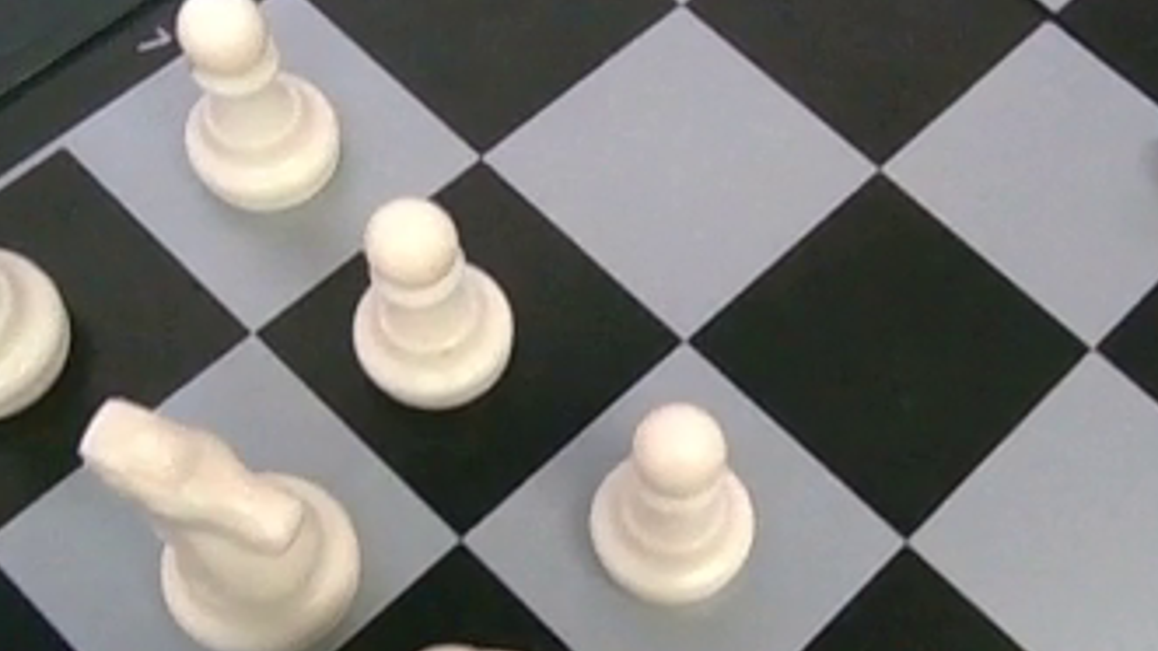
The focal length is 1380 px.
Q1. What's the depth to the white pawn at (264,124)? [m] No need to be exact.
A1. 0.14 m.

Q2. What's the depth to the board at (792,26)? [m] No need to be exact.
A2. 0.16 m.

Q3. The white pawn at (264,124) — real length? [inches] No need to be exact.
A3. 1 in.

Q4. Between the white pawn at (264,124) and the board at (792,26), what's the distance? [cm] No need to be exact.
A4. 6 cm.

